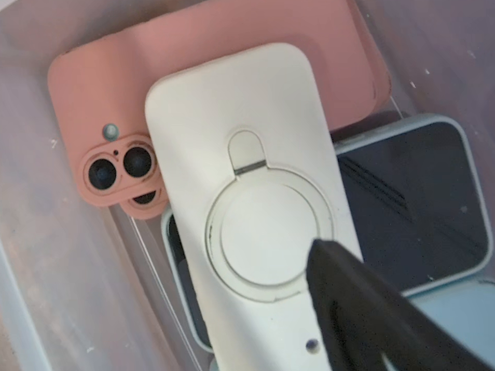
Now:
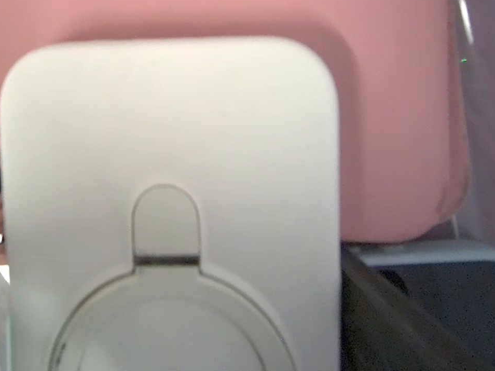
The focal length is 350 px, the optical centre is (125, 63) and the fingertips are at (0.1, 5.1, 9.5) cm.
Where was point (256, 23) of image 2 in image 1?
[259, 38]
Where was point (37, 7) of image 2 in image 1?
[143, 62]
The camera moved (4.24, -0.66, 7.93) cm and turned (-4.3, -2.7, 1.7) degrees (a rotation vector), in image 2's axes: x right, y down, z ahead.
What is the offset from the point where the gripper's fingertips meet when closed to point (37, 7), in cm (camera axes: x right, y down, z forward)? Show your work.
Same point in image 1: (143, 62)
Lens distortion: small
Corrected for the turn = (143, 62) rotated by (4.3, 2.7, -1.7) degrees = (159, 35)
Disparity in x = 159 - 37 = 122 px
Pixels from centre = 159 - 125 = 34 px
Depth = (focal length * move right - pixels from centre * move ahead) / disparity = (350 * 4.24 - 34 * 7.93) / 122 = (1484 - 269.62) / 122 = 1214.38 / 122 = 10.0 cm
Right of the camera = (x - centre x) * depth / focal length = (37 - 125) * 10.0 / 350 = -2.5 cm
Down from the camera = (y - centre y) * depth / focal length = (7 - 63) * 10.0 / 350 = -1.6 cm
Offset = (right, down, depth) - fingertips = (-2.5, -1.6, 10.0) - (0.1, 5.1, 9.5) = (-2.6, -6.7, 0.5) cm
Between the fingers? no
